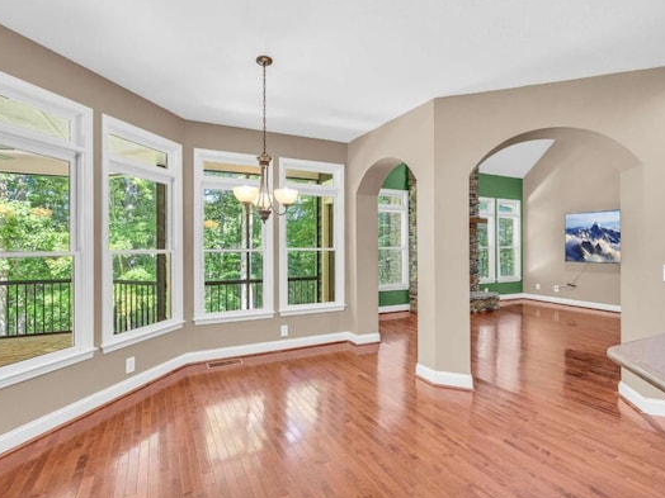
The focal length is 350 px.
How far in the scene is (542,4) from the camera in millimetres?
2226

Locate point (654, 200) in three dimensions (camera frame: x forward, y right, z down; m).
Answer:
(3.06, 2.63, -0.40)

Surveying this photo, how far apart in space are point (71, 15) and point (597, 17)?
3.42 m

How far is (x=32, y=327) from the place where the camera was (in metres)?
2.57

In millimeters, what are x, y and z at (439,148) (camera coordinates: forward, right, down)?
(3553, 1059, -1006)

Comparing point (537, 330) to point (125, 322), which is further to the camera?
point (537, 330)

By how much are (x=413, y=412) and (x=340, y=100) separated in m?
3.07

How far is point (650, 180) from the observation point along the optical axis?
3.06 m

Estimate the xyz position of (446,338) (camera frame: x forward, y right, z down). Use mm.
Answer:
(3607, 1132, 909)

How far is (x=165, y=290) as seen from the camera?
3806 millimetres

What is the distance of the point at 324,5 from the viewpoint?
2.14m

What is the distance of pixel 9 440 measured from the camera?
225cm

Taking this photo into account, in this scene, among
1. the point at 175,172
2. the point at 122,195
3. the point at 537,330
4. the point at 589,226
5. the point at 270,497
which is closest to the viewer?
the point at 270,497

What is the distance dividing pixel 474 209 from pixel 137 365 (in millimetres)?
7312

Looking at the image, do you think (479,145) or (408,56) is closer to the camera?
(408,56)

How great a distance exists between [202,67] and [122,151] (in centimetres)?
119

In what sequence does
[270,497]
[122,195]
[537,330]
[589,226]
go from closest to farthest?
1. [270,497]
2. [122,195]
3. [537,330]
4. [589,226]

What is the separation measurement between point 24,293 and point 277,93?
2.76 m

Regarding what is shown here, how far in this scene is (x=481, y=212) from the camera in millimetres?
8974

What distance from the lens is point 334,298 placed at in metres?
5.15

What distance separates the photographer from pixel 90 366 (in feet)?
9.36

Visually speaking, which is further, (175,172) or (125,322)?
(175,172)

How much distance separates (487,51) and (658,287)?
7.81ft
